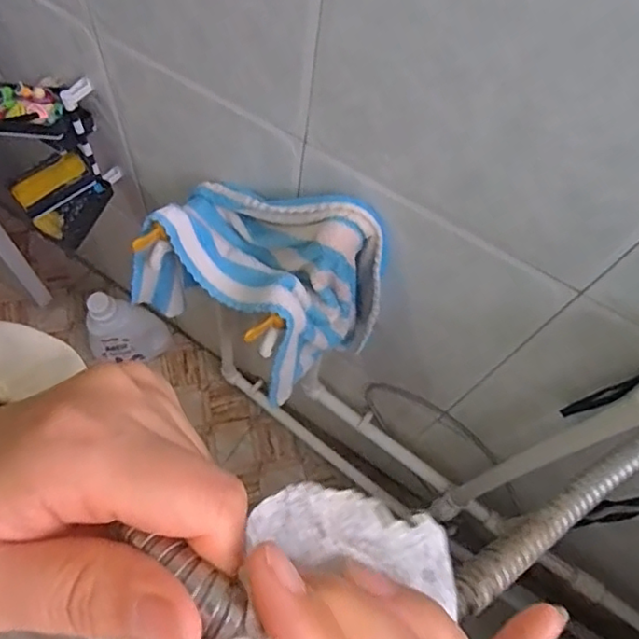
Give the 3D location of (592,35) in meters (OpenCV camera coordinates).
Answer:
(0.164, -0.173, 0.351)

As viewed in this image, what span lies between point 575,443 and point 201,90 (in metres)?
0.569

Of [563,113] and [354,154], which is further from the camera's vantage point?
[354,154]

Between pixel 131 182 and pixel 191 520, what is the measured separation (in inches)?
32.77

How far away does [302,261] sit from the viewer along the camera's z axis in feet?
2.048

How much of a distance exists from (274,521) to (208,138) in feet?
1.983

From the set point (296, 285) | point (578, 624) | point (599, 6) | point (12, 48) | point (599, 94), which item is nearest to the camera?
point (599, 6)

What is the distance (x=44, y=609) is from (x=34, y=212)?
770 mm

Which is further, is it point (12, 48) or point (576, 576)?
point (576, 576)

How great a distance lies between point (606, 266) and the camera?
0.490m

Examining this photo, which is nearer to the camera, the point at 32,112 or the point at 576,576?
the point at 32,112

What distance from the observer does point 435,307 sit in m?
0.690

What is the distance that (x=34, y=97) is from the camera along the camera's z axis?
2.332 ft

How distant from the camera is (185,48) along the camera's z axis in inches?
21.90

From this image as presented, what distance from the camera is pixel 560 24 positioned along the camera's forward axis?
353mm

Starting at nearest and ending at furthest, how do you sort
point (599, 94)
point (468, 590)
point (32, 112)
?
1. point (468, 590)
2. point (599, 94)
3. point (32, 112)

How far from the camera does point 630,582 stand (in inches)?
36.51

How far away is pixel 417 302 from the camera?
27.68 inches

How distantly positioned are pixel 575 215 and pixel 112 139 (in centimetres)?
64.3

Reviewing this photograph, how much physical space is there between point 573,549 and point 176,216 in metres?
0.785

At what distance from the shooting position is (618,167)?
1.348 ft

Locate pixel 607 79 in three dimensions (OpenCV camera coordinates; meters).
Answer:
(0.179, -0.151, 0.365)

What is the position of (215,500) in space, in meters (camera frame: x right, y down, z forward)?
(-0.025, 0.042, 0.134)
